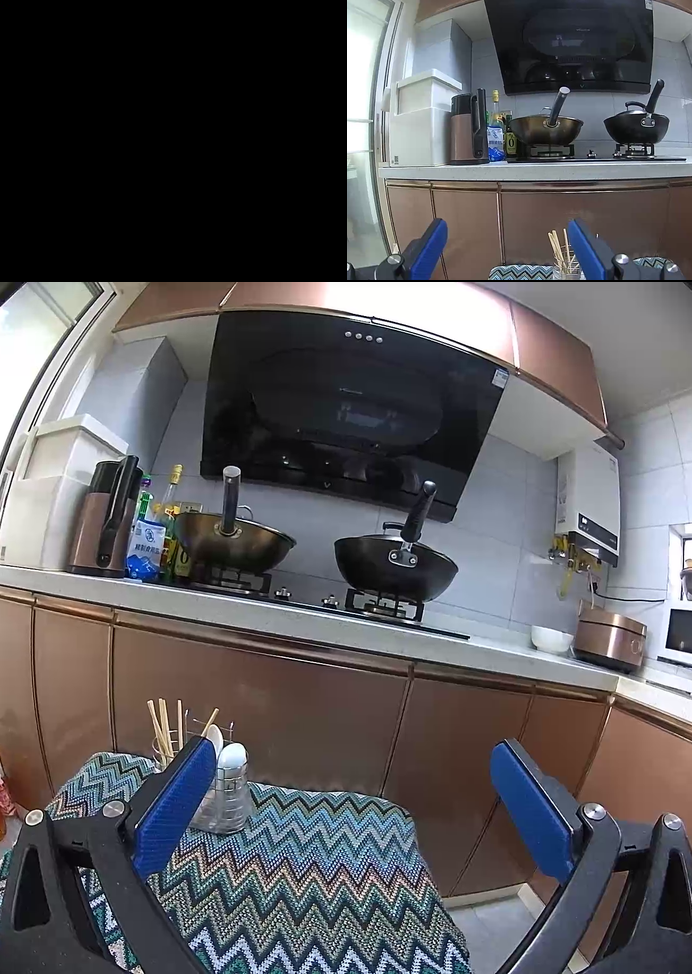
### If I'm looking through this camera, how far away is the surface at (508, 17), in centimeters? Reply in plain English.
Measured from the camera, the surface at (508, 17) is 82.7 cm away.

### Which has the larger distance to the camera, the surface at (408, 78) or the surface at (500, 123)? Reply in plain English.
Checking the surface at (408, 78) against the surface at (500, 123), the farther from the camera turns out to be the surface at (500, 123).

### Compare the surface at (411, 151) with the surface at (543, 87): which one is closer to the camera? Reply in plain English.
Between the surface at (411, 151) and the surface at (543, 87), the one that comes first in depth is the surface at (411, 151).

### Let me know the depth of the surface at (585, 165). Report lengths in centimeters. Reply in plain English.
The photo places the surface at (585, 165) at a depth of 52.3 cm.

